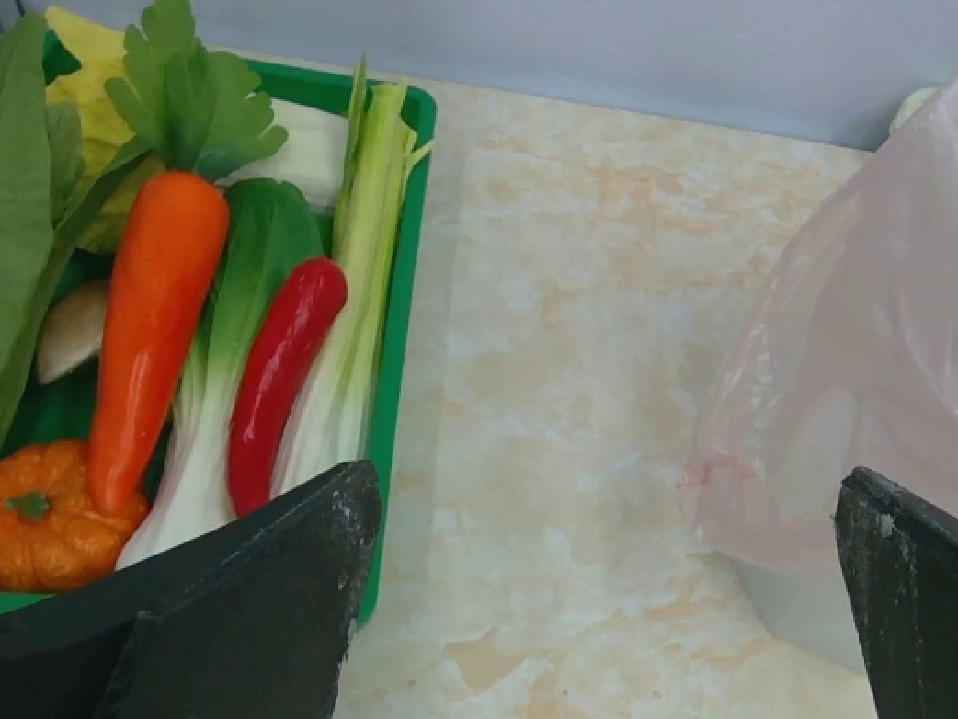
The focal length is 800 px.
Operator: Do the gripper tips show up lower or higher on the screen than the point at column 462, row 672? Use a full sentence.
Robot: In the 2D image, the gripper tips appear higher than the point at column 462, row 672.
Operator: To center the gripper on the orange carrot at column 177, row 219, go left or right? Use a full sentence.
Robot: From the hand's current position, the orange carrot at column 177, row 219 is to the left.
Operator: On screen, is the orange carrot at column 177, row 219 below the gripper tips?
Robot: No.
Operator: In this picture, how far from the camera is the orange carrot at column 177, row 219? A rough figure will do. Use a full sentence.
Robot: In camera coordinates, the orange carrot at column 177, row 219 has a depth of 0.39 meters.
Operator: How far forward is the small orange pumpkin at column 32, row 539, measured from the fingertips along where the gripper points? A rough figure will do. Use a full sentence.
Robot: The fingertips would come level with the small orange pumpkin at column 32, row 539 after a forward move of 0.09 meters.
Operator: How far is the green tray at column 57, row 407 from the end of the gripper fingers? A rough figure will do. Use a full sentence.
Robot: The green tray at column 57, row 407 lies roughly 0.38 meters from the fingertips.
